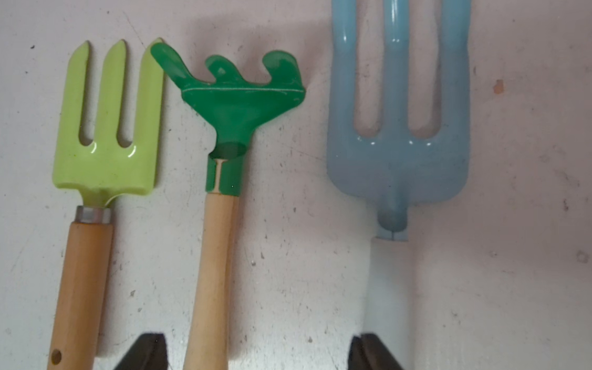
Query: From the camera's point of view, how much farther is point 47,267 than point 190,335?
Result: Approx. 0.039 m.
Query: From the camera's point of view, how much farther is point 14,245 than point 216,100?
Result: Approx. 0.029 m.
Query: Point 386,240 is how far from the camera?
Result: Approx. 0.166 m.
